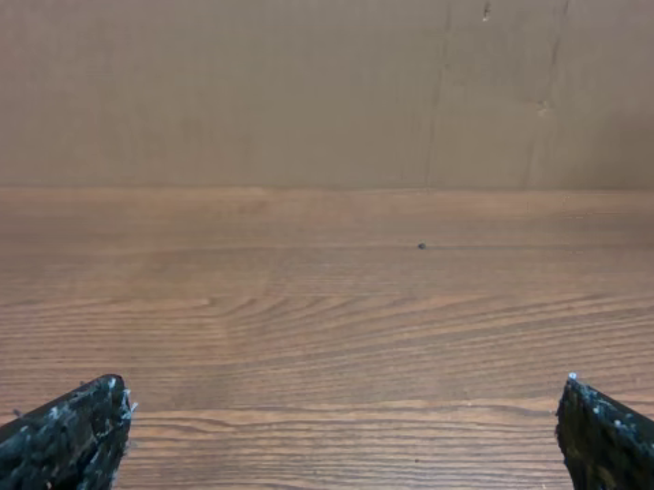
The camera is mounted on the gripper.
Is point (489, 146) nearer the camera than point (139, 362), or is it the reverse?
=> Point (139, 362).
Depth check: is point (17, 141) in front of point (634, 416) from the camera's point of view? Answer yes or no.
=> No.
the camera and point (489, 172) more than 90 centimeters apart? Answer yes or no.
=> No.
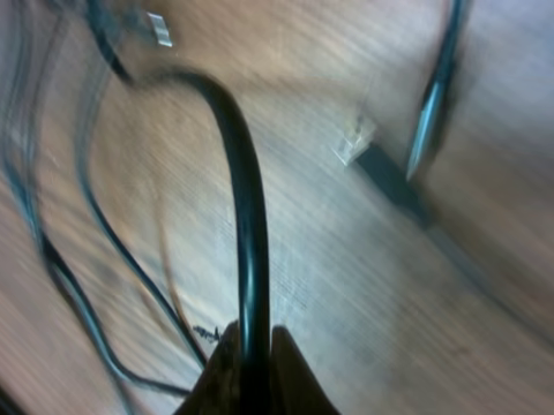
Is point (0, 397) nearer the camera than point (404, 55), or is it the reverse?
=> Point (404, 55).
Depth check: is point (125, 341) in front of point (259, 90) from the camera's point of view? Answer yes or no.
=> No.
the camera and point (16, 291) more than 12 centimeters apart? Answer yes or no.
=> Yes.
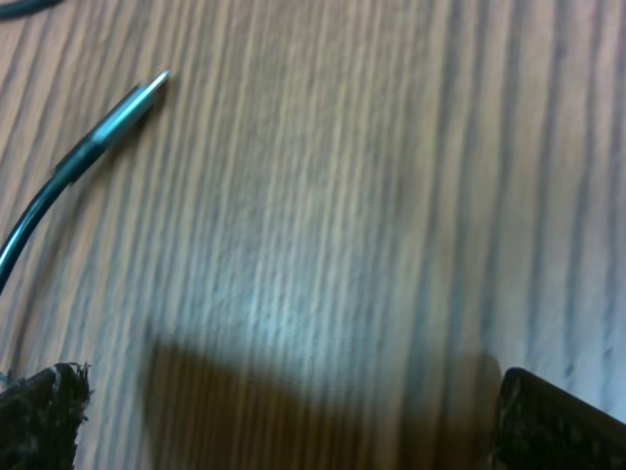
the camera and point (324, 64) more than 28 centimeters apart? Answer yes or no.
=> No.
